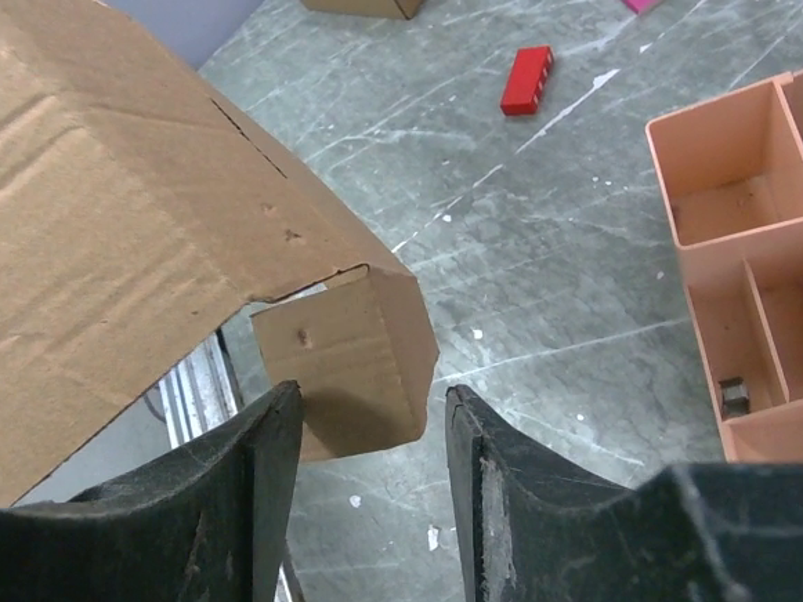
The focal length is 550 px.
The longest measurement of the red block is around 6.2 cm.
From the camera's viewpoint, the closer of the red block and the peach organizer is the peach organizer.
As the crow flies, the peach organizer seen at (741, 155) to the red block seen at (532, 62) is 19.8 cm.
